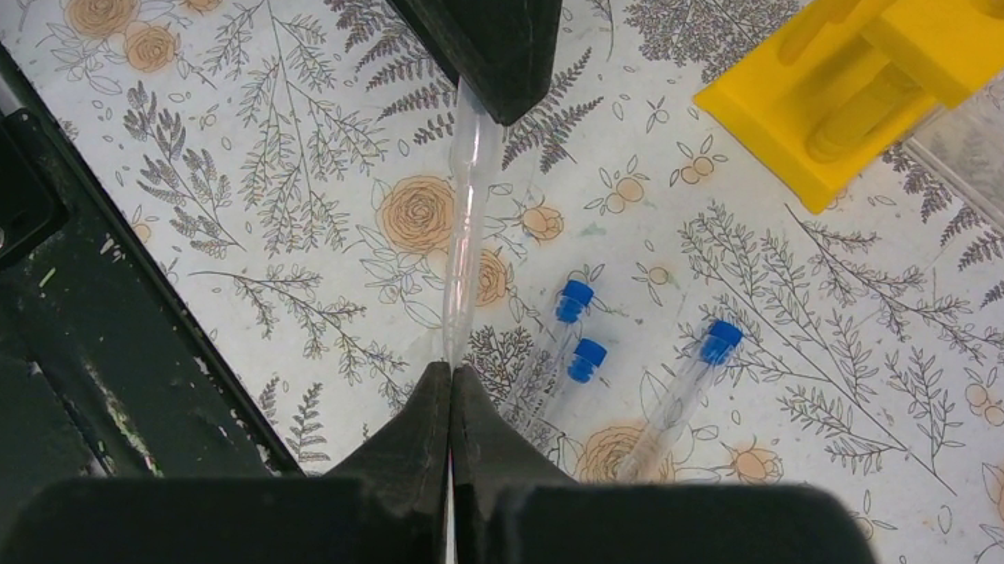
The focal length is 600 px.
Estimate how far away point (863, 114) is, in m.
0.23
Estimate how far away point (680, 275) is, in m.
0.27
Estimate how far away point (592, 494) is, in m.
0.03
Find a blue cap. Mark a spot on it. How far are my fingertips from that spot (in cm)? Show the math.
Where the fingertips would meet: pixel (452, 378), depth ≈ 14.9 cm
Blue cap: pixel (722, 339), depth ≈ 25.2 cm
Ahead = object depth − fingertip depth = 25.2 − 14.9 = 10.3 cm
Right of the fingertips ≈ 11.4 cm
Down from the fingertips ≈ -0.4 cm
Distance = √(ahead² + right² + down²) = √(10.3² + 11.4² + (-0.4)²) = 15.4 cm
